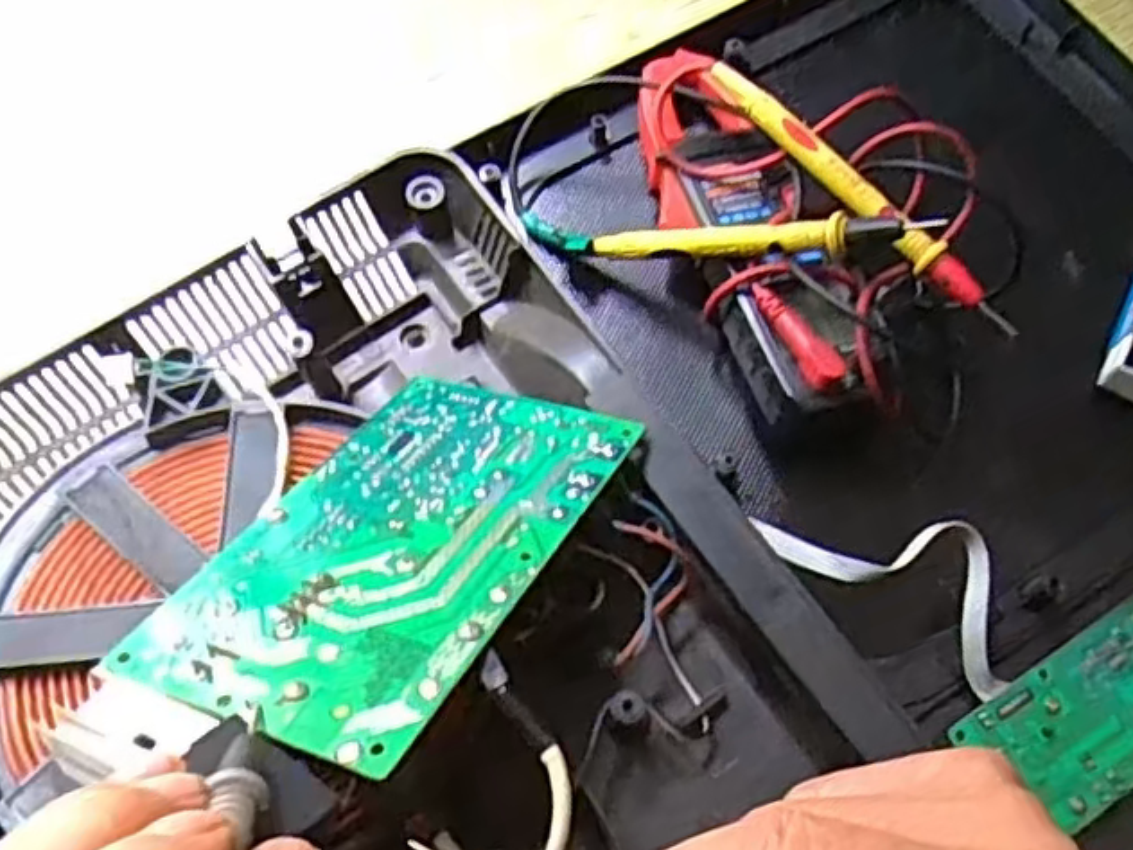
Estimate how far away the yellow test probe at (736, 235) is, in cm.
37.7
